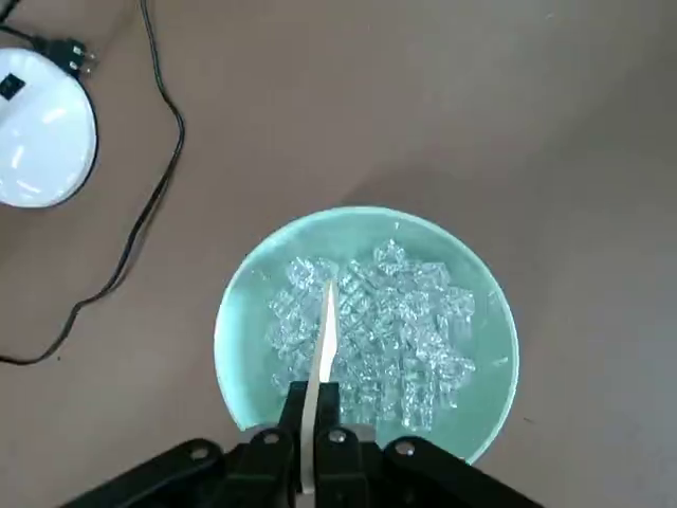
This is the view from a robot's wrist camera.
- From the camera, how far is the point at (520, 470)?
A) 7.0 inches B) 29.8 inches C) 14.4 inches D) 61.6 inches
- C
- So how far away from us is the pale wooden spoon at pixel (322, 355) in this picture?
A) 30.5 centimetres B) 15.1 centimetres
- B
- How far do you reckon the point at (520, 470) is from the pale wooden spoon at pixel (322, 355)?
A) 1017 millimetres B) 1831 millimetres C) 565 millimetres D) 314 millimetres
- D
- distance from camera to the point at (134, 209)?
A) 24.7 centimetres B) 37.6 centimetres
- B
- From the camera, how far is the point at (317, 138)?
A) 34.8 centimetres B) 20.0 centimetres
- A
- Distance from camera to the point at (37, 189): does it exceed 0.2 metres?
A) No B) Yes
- B
